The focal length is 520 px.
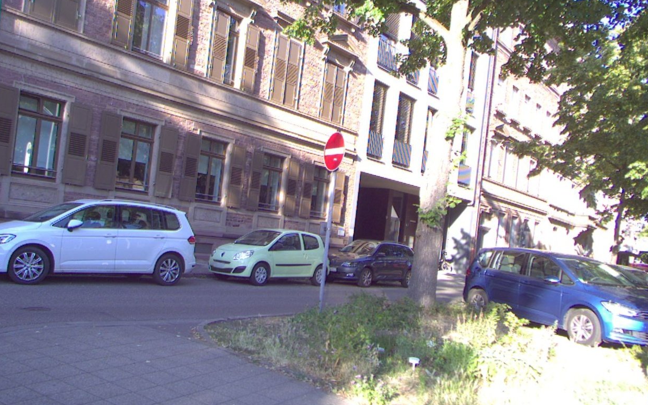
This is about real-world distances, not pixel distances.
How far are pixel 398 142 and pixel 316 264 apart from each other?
1125 cm

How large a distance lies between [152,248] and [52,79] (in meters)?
5.44

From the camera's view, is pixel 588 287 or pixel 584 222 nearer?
pixel 588 287

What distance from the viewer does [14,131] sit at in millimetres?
11942

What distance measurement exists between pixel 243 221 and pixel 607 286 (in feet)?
36.1

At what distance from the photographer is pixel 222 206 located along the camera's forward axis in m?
16.8

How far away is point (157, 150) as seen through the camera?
48.8 feet

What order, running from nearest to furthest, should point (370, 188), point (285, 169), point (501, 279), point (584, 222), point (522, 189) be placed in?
point (501, 279)
point (285, 169)
point (370, 188)
point (522, 189)
point (584, 222)

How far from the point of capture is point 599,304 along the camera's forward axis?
9.20 meters

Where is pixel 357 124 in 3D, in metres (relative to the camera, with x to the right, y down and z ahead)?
(1.33, -3.11, 21.85)

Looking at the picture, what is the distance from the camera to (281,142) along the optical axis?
18.6 metres

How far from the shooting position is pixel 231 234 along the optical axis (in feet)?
55.7

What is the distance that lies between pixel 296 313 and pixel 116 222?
13.8 ft

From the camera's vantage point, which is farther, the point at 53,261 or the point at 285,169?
the point at 285,169

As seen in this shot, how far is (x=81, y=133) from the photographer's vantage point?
13044mm

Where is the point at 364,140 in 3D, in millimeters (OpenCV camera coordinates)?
(1670, -2518, 22267)

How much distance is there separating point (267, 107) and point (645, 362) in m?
13.4

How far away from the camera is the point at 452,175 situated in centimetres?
995

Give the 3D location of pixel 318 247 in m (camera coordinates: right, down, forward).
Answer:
(-0.18, 1.25, 14.71)

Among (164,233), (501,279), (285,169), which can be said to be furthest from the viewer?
(285,169)

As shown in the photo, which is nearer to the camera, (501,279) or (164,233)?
(164,233)

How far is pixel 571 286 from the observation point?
32.3ft

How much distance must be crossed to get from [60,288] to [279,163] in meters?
11.1
